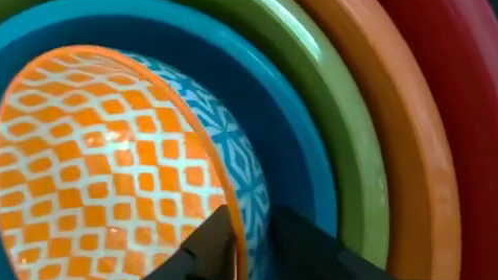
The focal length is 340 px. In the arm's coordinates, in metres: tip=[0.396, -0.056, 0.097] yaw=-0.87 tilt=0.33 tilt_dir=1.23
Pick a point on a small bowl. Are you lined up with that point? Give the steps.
Small bowl: pixel (122, 157)
Going straight down, the gripper lands at: (247, 220)
Error right in the image: about -0.057 m
Error up in the image: about 0.018 m
Image right, in the arm's axes = (cos(yaw), sin(yaw)) = (cos(-0.87), sin(-0.87)) = (0.645, -0.764)
Image up, in the arm's axes = (-sin(yaw), cos(yaw)) = (0.764, 0.645)
Move = error right * image right + error up * image up = -0.057 * (0.645, -0.764) + 0.018 * (0.764, 0.645) = (-0.023, 0.055) m
Target = tip + move = (0.396, -0.056) + (-0.023, 0.055) = (0.373, -0.001) m
Length of the move = sqrt((-0.023)^2 + 0.055^2) = 0.060 m
Lined up (within 0.02 m)? 0.060 >= 0.02, so no
